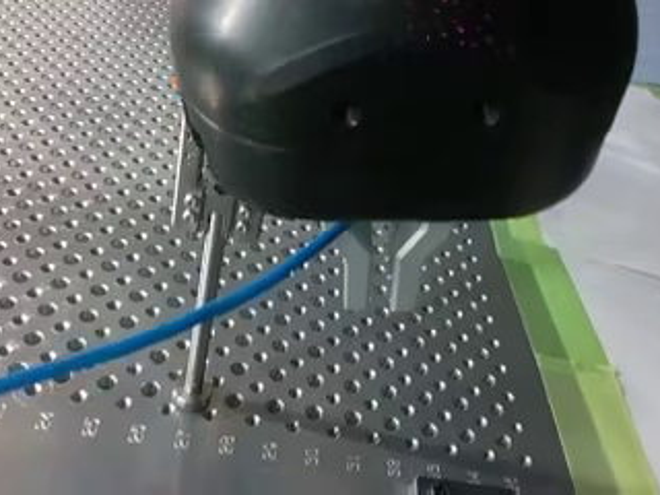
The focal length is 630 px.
> Range to the slender upright metal post at (x=203, y=300)?
A: 17.9 centimetres B: 25.6 centimetres
B
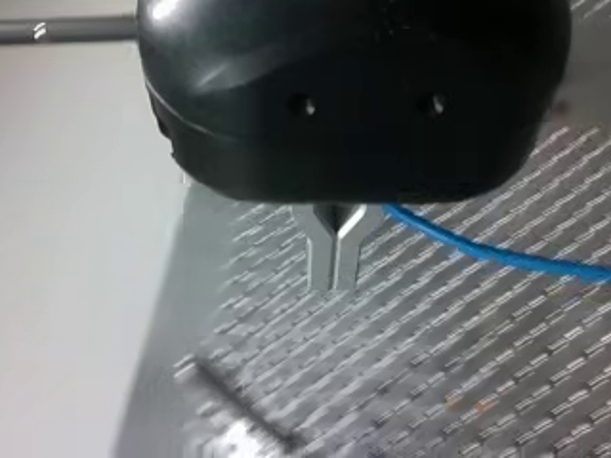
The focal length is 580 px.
> Range to pixel (x=180, y=411)?
A: 69.2 centimetres B: 125.3 centimetres C: 38.2 centimetres
C
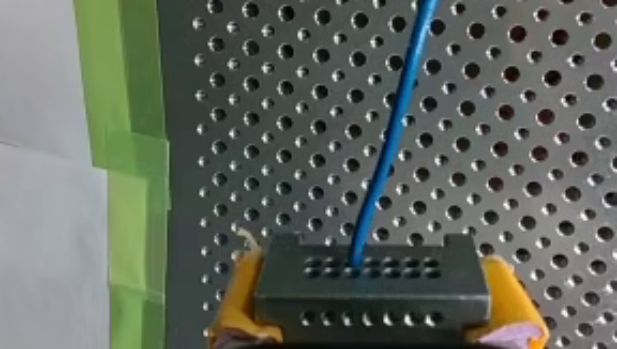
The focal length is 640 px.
> Range to pixel (x=380, y=11)?
A: 65.1 centimetres B: 33.1 centimetres C: 127.9 centimetres
B
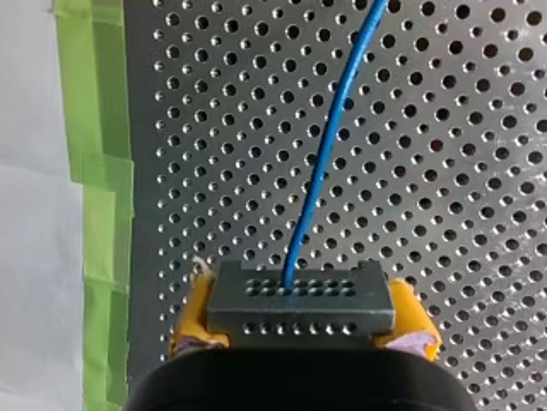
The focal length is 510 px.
> Range to pixel (x=166, y=144)?
A: 37.5 centimetres B: 62.7 centimetres C: 175.3 centimetres D: 104.9 centimetres
A
